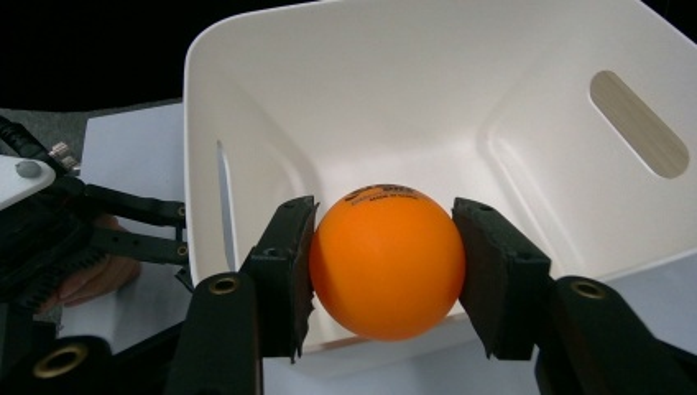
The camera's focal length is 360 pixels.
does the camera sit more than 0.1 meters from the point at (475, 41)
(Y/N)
Y

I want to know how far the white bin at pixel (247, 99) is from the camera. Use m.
0.235 meters

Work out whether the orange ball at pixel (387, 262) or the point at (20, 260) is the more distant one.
The point at (20, 260)

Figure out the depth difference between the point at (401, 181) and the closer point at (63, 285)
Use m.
0.118 meters

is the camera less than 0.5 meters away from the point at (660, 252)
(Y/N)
Y

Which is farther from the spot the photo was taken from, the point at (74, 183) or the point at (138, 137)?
The point at (138, 137)

